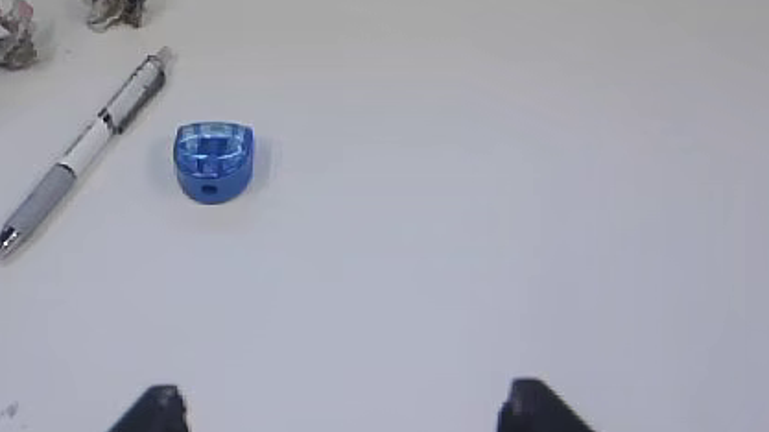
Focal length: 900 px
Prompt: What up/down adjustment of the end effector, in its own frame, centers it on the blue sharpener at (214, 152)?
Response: 7.5 cm down

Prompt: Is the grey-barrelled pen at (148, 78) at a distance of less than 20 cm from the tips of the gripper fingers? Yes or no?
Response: No

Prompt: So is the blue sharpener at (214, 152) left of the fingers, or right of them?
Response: Left

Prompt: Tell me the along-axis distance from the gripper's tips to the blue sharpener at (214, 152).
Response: About 30.3 cm

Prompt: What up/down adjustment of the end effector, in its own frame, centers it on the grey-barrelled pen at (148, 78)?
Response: 5.4 cm down

